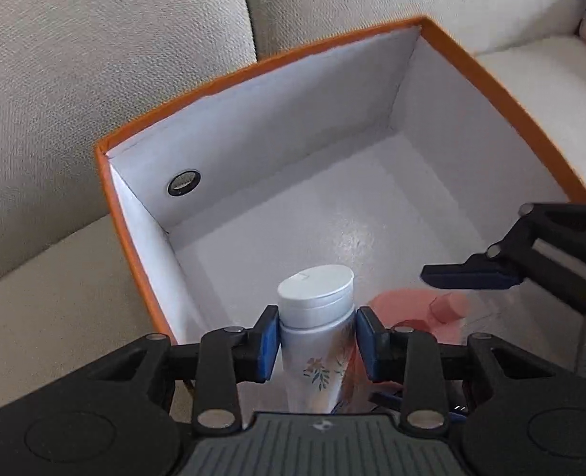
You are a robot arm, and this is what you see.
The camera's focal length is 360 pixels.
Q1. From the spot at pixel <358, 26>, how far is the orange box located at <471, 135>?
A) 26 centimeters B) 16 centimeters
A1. B

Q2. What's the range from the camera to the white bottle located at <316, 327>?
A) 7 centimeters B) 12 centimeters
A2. B

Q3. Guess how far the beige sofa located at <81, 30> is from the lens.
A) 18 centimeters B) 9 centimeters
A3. A

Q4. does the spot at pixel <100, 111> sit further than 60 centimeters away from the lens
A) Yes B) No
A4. B

